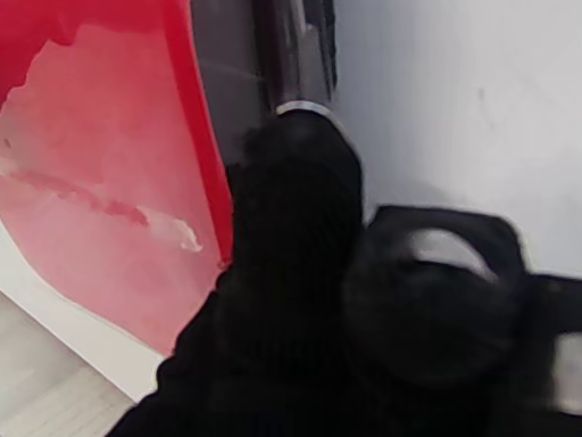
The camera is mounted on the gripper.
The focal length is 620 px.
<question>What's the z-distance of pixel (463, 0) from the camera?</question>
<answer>around 0.142 metres</answer>
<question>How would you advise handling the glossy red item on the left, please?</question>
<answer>Gently, without crushing or scraping it</answer>
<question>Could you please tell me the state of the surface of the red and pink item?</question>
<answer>Its surface looks uneven, with irregular patches of red and pale pink.</answer>
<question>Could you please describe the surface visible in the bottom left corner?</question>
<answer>A light, wood-like surface</answer>
